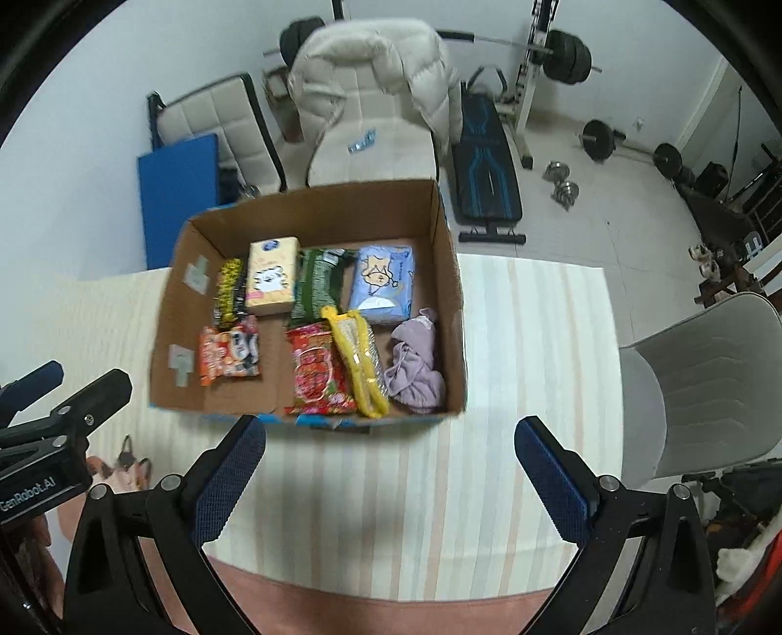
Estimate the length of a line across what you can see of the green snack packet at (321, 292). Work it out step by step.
True span ≈ 8.5 cm
Endpoints: (317, 321), (328, 249)
Apparent span = √((328 - 317)² + (321 - 249)²) = 73 px
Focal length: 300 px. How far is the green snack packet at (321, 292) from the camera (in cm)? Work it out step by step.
Depth = focal length · true span / apparent span = 300 · 8.5 / 73 = 34.9 cm
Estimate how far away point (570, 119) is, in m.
1.373
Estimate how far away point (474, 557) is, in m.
0.267
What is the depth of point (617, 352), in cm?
32.7
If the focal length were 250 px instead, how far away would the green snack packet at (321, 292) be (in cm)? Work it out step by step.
Depth = focal length · true span / apparent span = 250 · 8.5 / 73 = 29.1 cm
